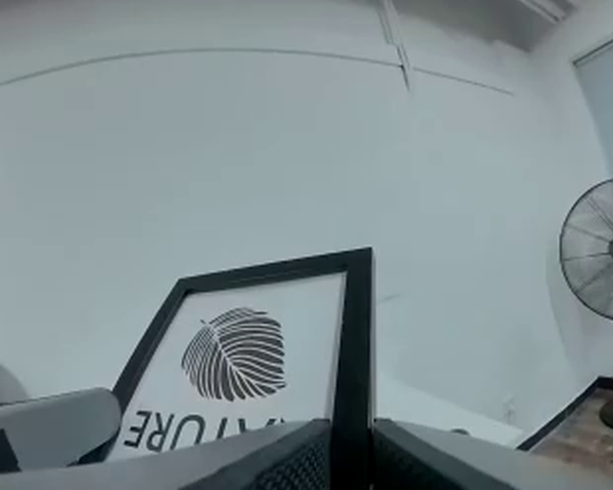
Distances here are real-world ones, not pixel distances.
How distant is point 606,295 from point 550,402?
0.731m

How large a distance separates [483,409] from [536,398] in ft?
1.526

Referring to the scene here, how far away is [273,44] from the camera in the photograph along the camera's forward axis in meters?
1.180

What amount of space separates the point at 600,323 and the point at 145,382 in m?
2.634

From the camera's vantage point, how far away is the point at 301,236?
1.075 m

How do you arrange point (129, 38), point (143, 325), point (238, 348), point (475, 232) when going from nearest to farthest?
point (238, 348), point (143, 325), point (129, 38), point (475, 232)

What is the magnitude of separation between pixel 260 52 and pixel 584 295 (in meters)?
1.977

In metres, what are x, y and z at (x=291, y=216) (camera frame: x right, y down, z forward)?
(-0.054, -0.103, 1.078)

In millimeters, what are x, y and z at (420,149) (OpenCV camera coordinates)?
(508, -449, 1279)

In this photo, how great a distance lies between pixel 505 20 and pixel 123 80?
2.618m

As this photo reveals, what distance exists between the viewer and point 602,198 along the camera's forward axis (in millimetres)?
1153

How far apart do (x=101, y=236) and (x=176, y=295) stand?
0.919 metres

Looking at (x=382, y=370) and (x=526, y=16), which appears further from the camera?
(x=526, y=16)

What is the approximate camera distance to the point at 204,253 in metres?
0.979

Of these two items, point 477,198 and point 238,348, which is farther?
point 477,198

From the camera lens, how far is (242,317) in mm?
160

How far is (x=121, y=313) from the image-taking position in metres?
0.876

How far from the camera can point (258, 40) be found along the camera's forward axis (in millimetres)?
1165

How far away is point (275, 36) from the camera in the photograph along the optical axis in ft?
3.906

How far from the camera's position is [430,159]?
128.7cm

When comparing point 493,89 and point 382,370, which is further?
point 493,89

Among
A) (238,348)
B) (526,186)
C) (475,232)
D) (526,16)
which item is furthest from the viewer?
(526,16)

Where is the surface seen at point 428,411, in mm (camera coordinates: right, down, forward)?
(343, 484, 734)
